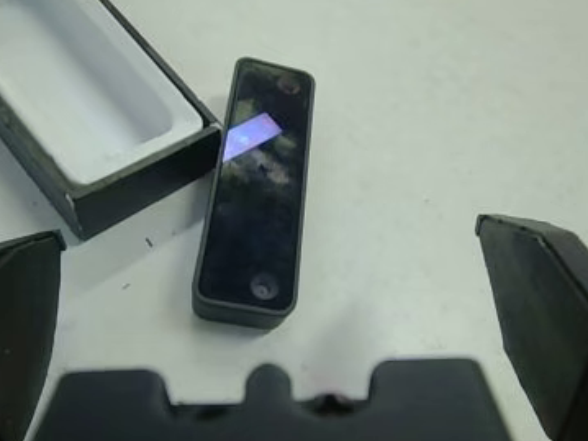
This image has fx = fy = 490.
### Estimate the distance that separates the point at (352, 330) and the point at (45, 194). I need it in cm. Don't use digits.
ten centimetres

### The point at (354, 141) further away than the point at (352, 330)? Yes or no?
yes

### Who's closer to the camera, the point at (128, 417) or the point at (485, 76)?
the point at (128, 417)

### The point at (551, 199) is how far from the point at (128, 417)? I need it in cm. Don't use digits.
nineteen centimetres

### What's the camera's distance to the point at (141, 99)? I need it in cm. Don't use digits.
fifteen centimetres

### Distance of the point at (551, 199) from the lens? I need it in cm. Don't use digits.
twenty centimetres

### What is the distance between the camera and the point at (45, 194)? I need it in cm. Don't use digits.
fourteen centimetres

